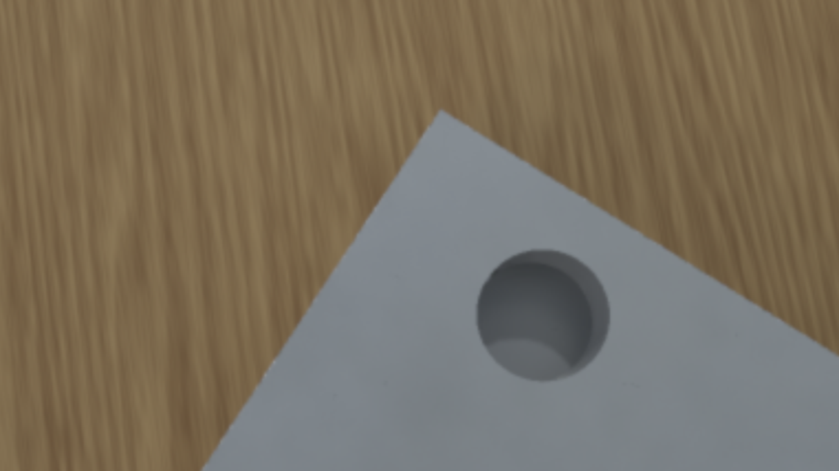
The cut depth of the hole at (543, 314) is 2.0 centimeters.
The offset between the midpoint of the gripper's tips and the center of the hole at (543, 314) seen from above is 5.6 centimeters.
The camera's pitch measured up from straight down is 11 deg.
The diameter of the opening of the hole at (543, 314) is 3.1 centimeters.
